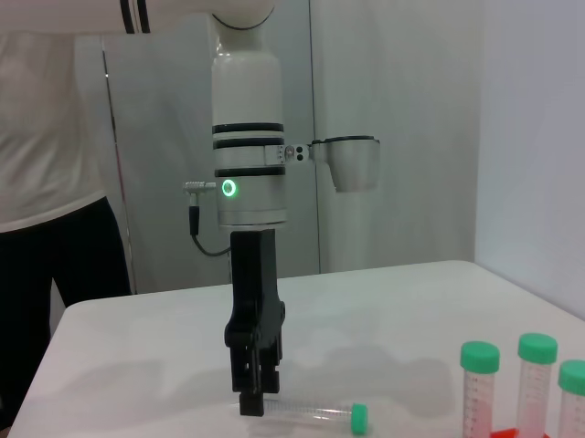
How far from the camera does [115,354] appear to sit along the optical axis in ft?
1.985

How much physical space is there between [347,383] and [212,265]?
170.9cm

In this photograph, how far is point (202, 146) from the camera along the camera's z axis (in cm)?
208.5

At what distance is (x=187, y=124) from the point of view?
6.756 feet

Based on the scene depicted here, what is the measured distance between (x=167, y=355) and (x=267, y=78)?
343 mm

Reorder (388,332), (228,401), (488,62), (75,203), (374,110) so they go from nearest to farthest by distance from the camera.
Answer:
(228,401), (388,332), (488,62), (75,203), (374,110)

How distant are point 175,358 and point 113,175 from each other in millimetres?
1604

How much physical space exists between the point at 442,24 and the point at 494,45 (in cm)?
27.7

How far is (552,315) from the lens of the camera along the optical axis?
709 mm

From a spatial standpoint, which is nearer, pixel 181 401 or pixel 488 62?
pixel 181 401

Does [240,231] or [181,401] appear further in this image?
[181,401]

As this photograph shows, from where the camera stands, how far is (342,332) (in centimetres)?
65.7

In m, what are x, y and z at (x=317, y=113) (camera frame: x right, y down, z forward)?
(0.069, -0.391, 2.024)

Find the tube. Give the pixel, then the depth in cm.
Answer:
[306, 417], 48.7 cm

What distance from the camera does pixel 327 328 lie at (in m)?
0.669

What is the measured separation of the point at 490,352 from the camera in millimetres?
328

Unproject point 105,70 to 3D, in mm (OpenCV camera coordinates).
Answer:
(-682, -530, 1971)

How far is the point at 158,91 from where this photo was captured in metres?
2.015
